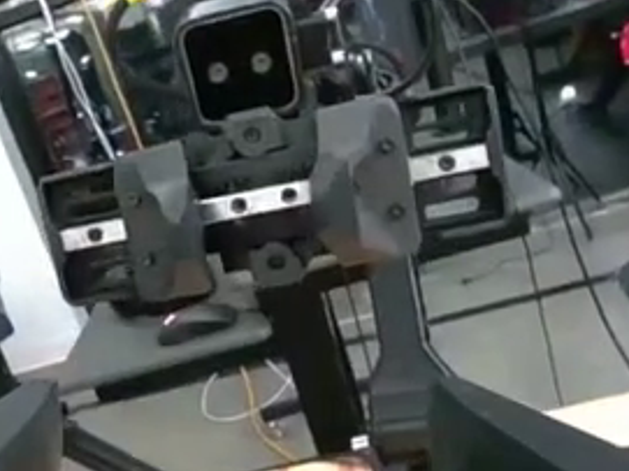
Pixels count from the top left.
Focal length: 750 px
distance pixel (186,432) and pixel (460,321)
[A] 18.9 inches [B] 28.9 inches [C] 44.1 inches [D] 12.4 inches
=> [C] 44.1 inches
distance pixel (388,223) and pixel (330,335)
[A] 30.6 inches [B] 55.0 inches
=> [A] 30.6 inches
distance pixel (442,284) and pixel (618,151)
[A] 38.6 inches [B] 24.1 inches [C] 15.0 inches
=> [A] 38.6 inches
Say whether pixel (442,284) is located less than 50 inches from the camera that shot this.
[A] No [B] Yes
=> [A] No
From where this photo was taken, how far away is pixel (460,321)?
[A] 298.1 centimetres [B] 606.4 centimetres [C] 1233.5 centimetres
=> [A] 298.1 centimetres
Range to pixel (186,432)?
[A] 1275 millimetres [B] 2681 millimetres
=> [B] 2681 millimetres
